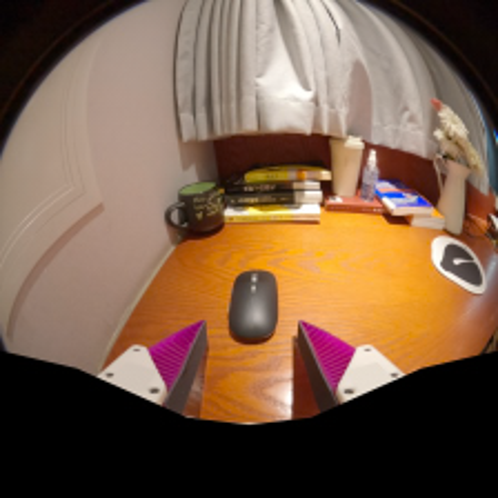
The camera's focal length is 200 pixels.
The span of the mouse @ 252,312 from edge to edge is 5.5 cm.
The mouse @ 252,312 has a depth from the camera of 20.8 cm.
